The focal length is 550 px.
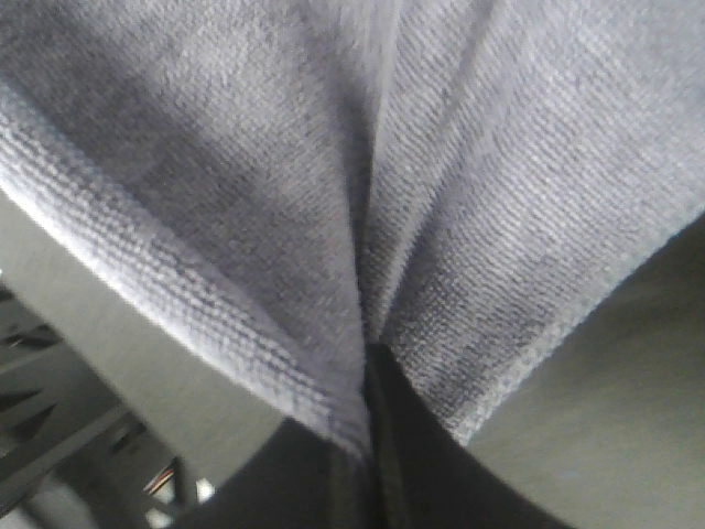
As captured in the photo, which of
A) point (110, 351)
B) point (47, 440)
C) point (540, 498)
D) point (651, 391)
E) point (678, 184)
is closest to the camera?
point (678, 184)

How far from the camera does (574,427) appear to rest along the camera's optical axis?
168 mm

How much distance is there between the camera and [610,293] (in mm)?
143

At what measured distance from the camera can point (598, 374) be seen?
0.158 metres

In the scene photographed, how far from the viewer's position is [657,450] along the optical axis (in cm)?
15.9

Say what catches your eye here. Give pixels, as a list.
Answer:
- towel [364,164]

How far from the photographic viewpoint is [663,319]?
5.67 inches

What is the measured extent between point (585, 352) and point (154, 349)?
0.607 ft

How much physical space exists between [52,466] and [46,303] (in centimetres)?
20.8

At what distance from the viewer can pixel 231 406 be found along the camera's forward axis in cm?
24.4

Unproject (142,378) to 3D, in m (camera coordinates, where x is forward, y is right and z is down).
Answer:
(0.268, -0.101, 0.064)

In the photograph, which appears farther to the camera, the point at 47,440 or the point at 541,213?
the point at 47,440

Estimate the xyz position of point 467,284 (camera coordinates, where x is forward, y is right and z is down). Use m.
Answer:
(0.141, 0.029, 0.010)

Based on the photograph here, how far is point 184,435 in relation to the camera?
27.1cm

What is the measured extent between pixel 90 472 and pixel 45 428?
5.0 centimetres

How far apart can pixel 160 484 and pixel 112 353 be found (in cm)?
25.8

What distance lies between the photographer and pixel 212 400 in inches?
9.79

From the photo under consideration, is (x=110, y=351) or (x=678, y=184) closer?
(x=678, y=184)
